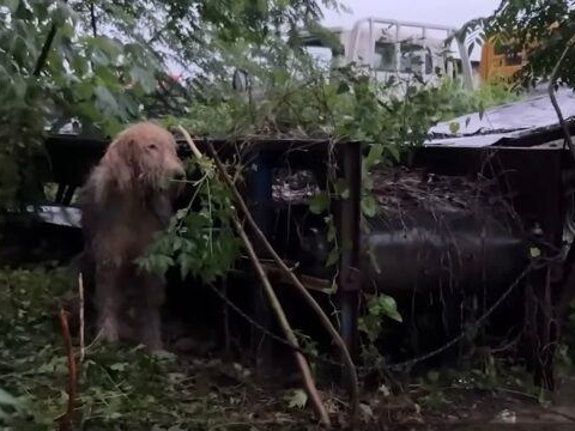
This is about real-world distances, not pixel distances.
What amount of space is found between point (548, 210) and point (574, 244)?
551mm

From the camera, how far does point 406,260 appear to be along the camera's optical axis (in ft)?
17.8

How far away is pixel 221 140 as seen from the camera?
215 inches

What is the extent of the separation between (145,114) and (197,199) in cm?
282

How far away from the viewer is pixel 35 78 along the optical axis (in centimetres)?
642

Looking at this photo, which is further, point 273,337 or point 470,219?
point 470,219

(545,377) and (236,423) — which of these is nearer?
(236,423)

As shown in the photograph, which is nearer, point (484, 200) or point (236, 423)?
point (236, 423)

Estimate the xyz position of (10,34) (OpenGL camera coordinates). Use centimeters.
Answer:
(-132, 87, -474)

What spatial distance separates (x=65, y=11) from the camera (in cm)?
467

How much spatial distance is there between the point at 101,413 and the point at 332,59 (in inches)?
127

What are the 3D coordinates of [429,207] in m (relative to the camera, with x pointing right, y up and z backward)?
(0.82, 0.05, -5.65)

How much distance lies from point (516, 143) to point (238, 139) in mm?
2073

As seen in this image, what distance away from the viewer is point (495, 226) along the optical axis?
5.67 meters

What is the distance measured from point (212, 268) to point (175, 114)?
3664mm

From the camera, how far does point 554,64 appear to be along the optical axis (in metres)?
6.59

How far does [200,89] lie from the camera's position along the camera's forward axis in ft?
29.8

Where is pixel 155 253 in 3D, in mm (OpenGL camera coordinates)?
(-660, -188, -4928)

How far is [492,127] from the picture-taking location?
8.47 metres

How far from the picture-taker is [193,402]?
4953mm

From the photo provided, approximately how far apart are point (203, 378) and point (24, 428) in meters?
1.64
